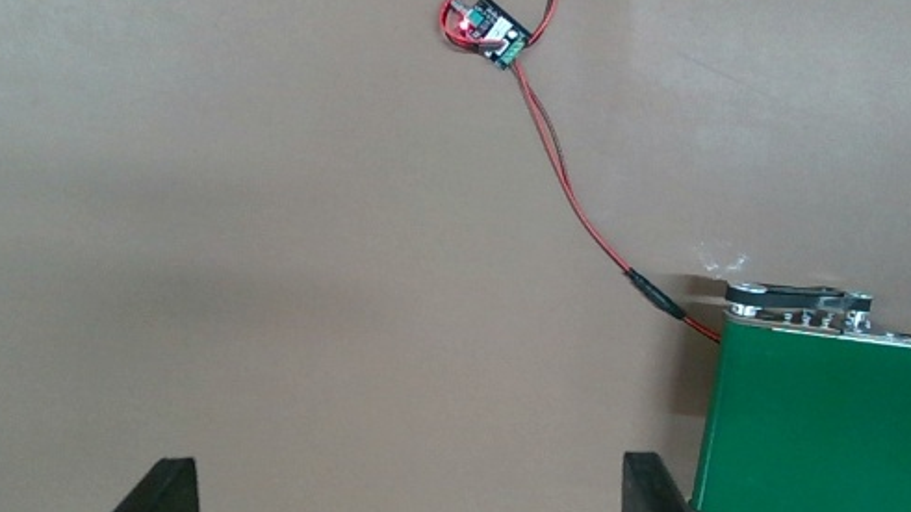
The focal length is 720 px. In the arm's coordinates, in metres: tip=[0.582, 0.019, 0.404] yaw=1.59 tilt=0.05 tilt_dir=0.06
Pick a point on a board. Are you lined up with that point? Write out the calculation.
Board: pixel (492, 30)
Spot straight below the gripper: (446, 208)
Offset right in the image ≈ 0.038 m
Offset up in the image ≈ 0.137 m
Image right, in the arm's axes = (cos(yaw), sin(yaw)) = (cos(1.59), sin(1.59)) = (-0.019, 1.000)
Image up, in the arm's axes = (-sin(yaw), cos(yaw)) = (-1.000, -0.019)
Move = offset right × image right + offset up × image up = 0.038 × (-0.019, 1.000) + 0.137 × (-1.000, -0.019) = (-0.138, 0.035) m
Goal = tip + move = (0.582, 0.019) + (-0.138, 0.035) = (0.444, 0.054) m
Length of the move = √((-0.138)² + 0.035²) = 0.142 m
Lined up (within 0.02 m)? 0.142 ≥ 0.02, so no
